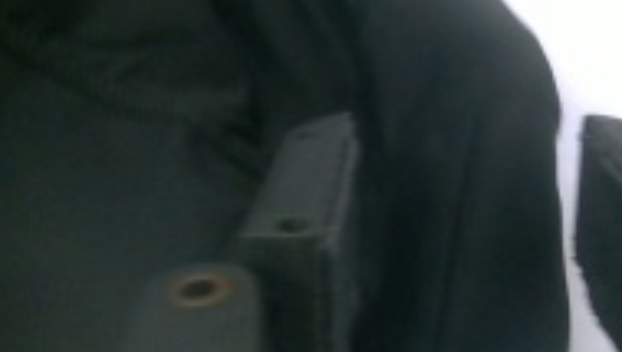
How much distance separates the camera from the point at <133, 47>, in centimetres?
Roughly 17.5 centimetres.

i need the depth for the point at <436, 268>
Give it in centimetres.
Roughly 11.5 centimetres.

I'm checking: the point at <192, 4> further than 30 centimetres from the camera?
No.

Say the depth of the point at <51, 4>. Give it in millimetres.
Roughly 182 millimetres.

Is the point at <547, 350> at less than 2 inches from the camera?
No.

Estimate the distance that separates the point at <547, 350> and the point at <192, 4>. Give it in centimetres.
Roughly 11.9 centimetres.

